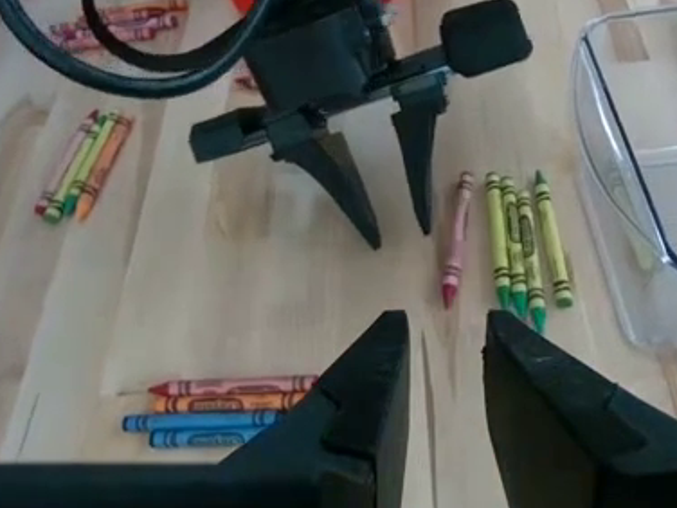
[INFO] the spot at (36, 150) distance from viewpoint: 439 millimeters
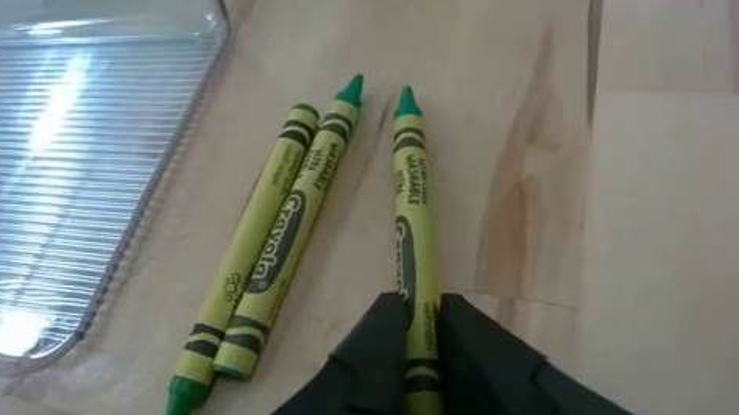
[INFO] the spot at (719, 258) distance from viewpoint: 88 millimeters
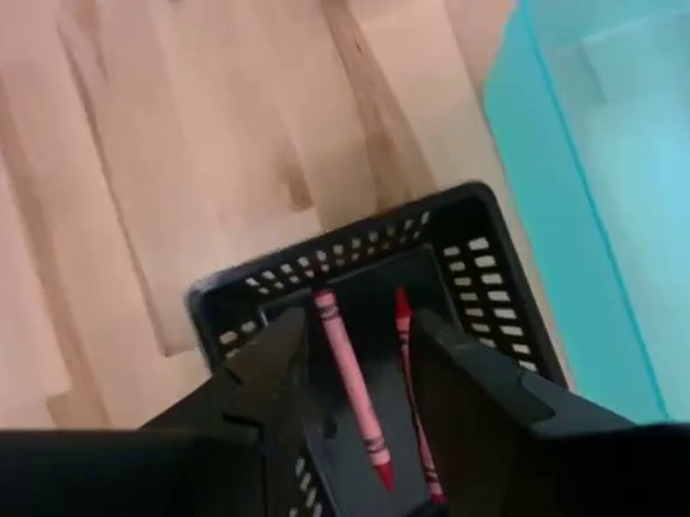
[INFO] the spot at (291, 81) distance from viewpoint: 217 millimeters
